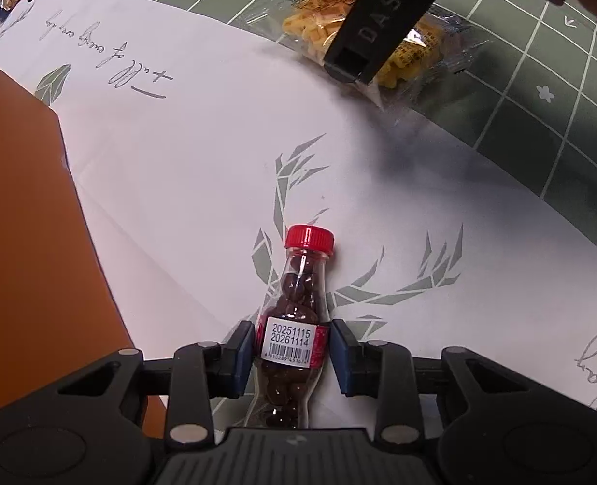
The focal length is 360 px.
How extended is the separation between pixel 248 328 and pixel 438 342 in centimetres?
9.1

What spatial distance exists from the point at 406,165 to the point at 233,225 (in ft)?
0.318

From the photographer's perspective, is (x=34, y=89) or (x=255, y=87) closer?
(x=255, y=87)

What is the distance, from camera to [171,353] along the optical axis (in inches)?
7.02

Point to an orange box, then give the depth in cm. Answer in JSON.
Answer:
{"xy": [5, 230], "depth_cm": 12.5}

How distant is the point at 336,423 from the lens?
0.157m

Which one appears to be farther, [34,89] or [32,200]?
[34,89]

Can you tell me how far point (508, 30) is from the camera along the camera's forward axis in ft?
0.630

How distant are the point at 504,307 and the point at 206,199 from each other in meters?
0.168

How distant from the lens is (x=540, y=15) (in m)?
0.191

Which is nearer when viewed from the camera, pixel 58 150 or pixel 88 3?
pixel 58 150

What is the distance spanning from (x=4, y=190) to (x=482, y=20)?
0.315m

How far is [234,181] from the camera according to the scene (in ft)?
0.637

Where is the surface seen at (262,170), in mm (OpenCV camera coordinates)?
(-20, -39, 193)

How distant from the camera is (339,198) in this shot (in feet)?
0.601

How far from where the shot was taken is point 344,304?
171mm

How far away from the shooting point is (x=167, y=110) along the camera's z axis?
0.214 meters

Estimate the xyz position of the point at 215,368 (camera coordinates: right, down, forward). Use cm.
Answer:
(-2.5, 3.8, 10.2)
